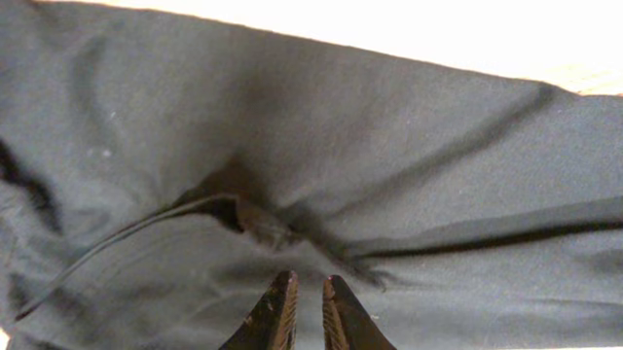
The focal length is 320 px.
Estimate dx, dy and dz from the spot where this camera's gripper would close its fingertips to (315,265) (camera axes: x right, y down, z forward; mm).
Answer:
(3, 20, 94)

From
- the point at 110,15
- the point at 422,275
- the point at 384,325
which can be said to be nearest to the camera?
the point at 110,15

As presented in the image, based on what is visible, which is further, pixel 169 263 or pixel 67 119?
pixel 169 263

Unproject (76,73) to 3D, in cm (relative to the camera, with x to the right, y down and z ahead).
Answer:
(-12.4, -5.4, 16.4)

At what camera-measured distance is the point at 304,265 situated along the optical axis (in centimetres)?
19.0

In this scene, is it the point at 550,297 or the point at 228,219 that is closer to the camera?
the point at 228,219

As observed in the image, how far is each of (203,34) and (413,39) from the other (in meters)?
0.109

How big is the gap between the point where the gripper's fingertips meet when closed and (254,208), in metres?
0.094

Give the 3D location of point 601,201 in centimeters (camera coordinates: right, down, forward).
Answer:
(17.3, 1.6, 18.8)

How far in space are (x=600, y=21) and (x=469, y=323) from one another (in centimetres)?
19.3

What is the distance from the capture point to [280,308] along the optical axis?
7.0 centimetres

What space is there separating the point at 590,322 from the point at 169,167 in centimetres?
28.9

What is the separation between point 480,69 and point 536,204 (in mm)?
89

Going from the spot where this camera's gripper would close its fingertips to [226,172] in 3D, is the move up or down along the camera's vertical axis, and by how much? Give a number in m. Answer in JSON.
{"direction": "up", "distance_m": 0.036}

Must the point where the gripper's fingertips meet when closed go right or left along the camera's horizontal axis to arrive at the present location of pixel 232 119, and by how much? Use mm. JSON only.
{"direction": "left", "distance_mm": 43}

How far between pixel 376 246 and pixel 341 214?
0.030m

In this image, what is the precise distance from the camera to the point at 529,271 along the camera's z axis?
7.47 inches

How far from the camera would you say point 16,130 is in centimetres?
17.0

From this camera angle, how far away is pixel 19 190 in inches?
7.00

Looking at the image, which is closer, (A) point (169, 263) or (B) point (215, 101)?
(B) point (215, 101)

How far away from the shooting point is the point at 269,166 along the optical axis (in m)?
0.178

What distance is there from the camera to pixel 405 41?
6.51 inches

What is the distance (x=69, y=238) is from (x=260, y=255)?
0.379ft

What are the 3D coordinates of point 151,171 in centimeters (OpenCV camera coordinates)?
(-9.2, -0.2, 17.8)

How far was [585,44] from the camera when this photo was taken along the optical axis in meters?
0.169

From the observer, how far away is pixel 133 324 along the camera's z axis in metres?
0.205

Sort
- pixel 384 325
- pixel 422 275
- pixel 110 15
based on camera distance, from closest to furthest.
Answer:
pixel 110 15 < pixel 422 275 < pixel 384 325
